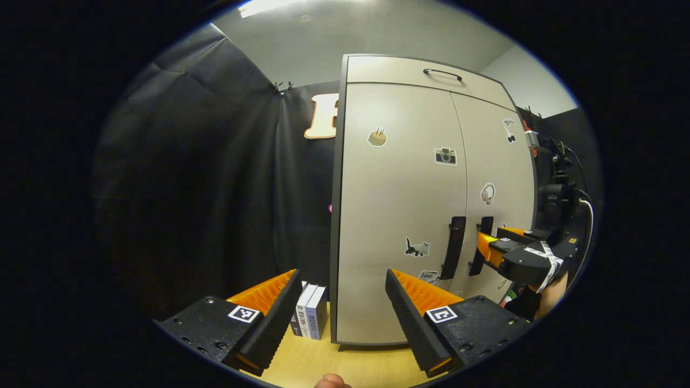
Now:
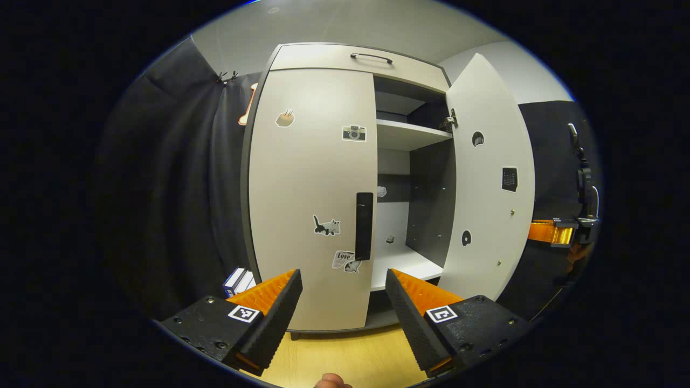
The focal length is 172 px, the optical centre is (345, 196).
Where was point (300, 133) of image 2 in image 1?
[394, 153]
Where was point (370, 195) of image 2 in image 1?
[463, 219]
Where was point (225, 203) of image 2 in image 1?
[290, 216]
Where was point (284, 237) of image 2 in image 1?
[373, 258]
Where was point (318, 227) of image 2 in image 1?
[409, 249]
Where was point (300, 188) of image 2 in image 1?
[396, 210]
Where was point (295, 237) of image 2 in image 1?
[385, 258]
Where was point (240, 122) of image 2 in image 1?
[306, 135]
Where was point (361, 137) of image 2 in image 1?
[452, 160]
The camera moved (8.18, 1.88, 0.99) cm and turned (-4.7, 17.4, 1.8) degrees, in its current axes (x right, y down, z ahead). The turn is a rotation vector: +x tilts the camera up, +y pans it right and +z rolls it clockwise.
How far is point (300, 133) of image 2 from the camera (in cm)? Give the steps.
Same point in image 1: (394, 153)
Lens distortion: too large to triangulate
Depth ≈ 30.6 cm
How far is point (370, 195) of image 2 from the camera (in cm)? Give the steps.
Same point in image 1: (463, 219)
Lens distortion: too large to triangulate
Depth ≈ 29.7 cm
